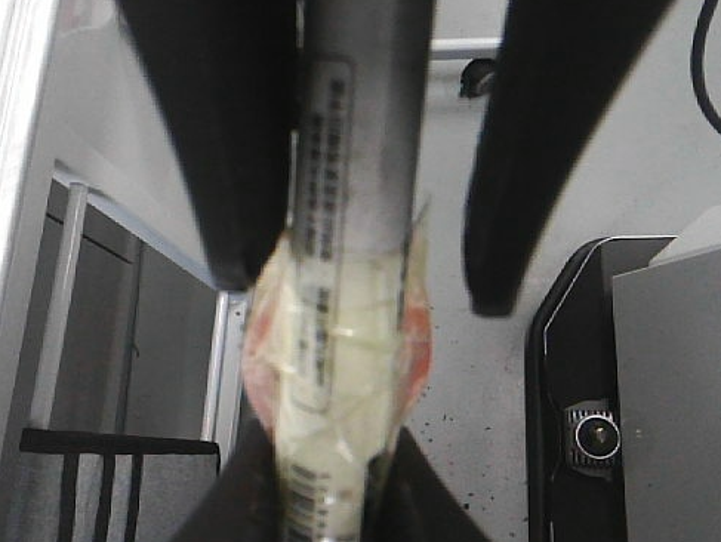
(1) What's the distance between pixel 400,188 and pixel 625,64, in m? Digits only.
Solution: 0.027
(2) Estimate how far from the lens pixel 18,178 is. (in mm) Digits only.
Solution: 281
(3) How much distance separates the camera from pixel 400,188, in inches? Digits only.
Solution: 3.2
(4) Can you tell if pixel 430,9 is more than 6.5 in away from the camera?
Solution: No
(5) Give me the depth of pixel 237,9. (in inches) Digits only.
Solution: 2.6
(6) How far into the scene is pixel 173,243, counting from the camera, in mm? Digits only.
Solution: 513
